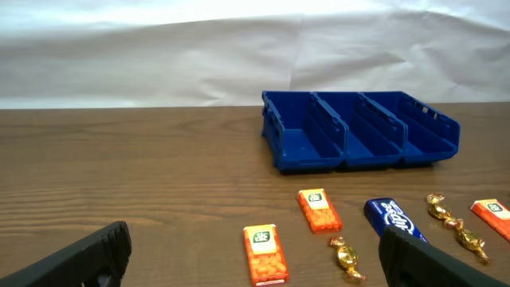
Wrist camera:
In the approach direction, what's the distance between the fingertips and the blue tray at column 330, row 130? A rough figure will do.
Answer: approximately 13 inches
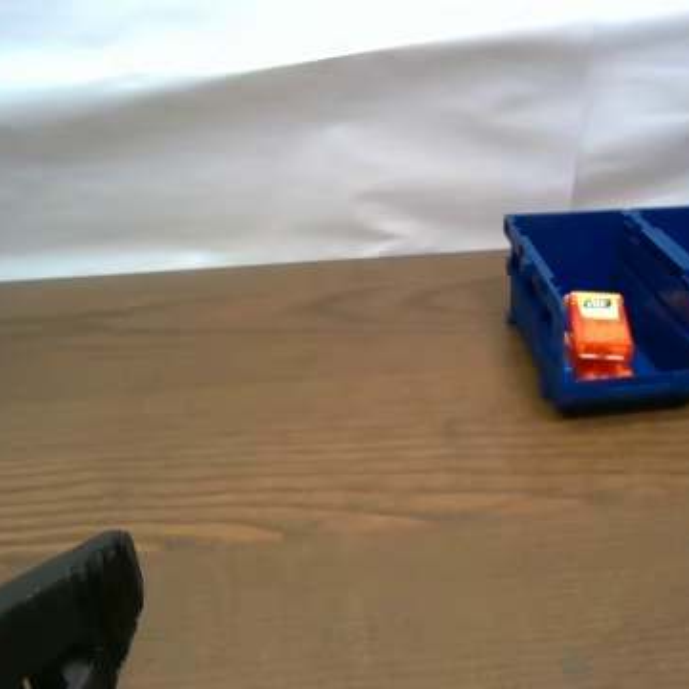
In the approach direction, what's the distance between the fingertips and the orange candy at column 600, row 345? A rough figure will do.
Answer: approximately 12 inches
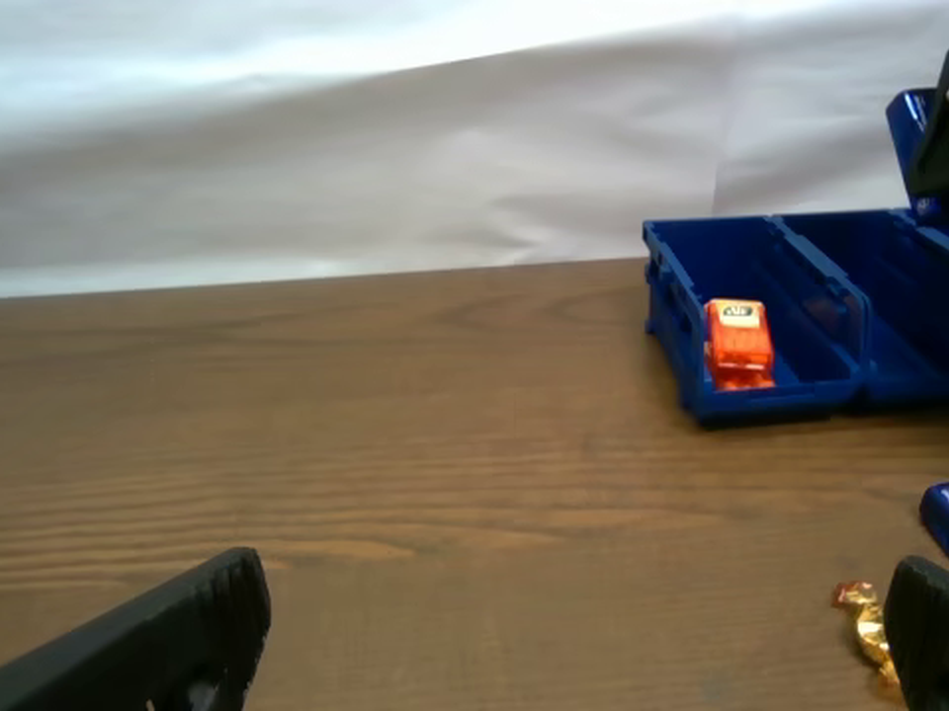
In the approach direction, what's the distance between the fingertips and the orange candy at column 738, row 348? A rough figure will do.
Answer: approximately 12 inches
